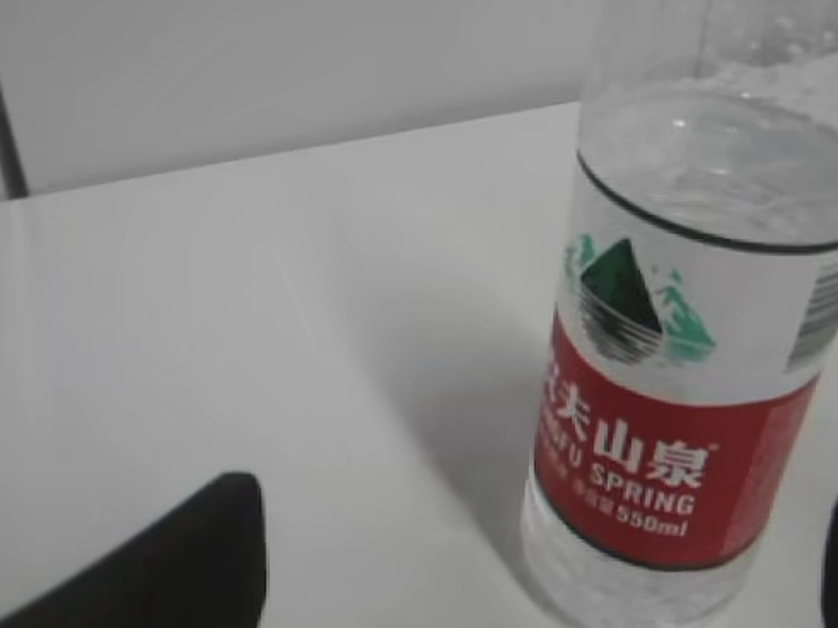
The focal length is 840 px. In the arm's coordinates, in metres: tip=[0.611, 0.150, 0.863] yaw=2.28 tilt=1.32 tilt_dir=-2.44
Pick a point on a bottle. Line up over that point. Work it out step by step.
Bottle: at (663, 478)
Going straight down, the gripper lands: below the picture
Offset right in the picture ~ 0.024 m
Offset up in the picture ~ 0.037 m
Picture right, in the arm's axes = (cos(yaw), sin(yaw)) = (cos(2.28), sin(2.28)) = (-0.651, 0.759)
Picture up, in the arm's axes = (-sin(yaw), cos(yaw)) = (-0.759, -0.651)
Move = offset right * picture right + offset up * picture up = 0.024 * (-0.651, 0.759) + 0.037 * (-0.759, -0.651) = (-0.044, -0.006) m
Goal = tip + move = (0.611, 0.150) + (-0.044, -0.006) = (0.567, 0.144) m
Distance to move = sqrt((-0.044)**2 + (-0.006)**2) = 0.044 m
Lined up already (within 0.02 m)? 0.044 >= 0.02, so no
